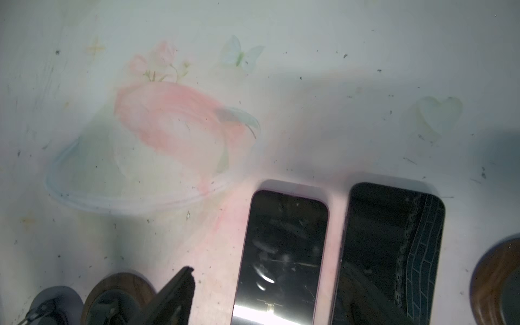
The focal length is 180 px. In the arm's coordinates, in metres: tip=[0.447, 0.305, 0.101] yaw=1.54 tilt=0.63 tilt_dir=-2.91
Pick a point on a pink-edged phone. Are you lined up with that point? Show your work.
Pink-edged phone: at (281, 253)
Going straight down, the gripper lands at: (277, 241)
Offset right in the picture ≈ 0.003 m
Offset up in the picture ≈ -0.011 m
Picture right, in the arm's axes = (cos(yaw), sin(yaw)) = (cos(1.54), sin(1.54)) = (0.031, 1.000)
Picture up, in the arm's axes = (-sin(yaw), cos(yaw)) = (-1.000, 0.031)
Move = offset right · picture right + offset up · picture up = 0.003 · (0.031, 1.000) + (-0.011) · (-1.000, 0.031) = (0.011, 0.003) m
New position = tip + move = (0.447, 0.305) + (0.011, 0.003) = (0.458, 0.308) m
Length of the move = √(0.011² + 0.003²) = 0.011 m
Lined up (within 0.02 m)? 0.011 < 0.02, so yes
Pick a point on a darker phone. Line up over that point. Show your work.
Darker phone: at (394, 253)
Going straight down, the gripper lands at: (277, 241)
Offset right in the picture ≈ 0.096 m
Offset up in the picture ≈ -0.007 m
Picture right, in the arm's axes = (cos(yaw), sin(yaw)) = (cos(1.54), sin(1.54)) = (0.031, 1.000)
Picture up, in the arm's axes = (-sin(yaw), cos(yaw)) = (-1.000, 0.031)
Move = offset right · picture right + offset up · picture up = 0.096 · (0.031, 1.000) + (-0.007) · (-1.000, 0.031) = (0.010, 0.096) m
New position = tip + move = (0.447, 0.305) + (0.010, 0.096) = (0.457, 0.401) m
Length of the move = √(0.010² + 0.096²) = 0.097 m
Lined up to begin with (within 0.02 m)? 0.097 ≥ 0.02, so no
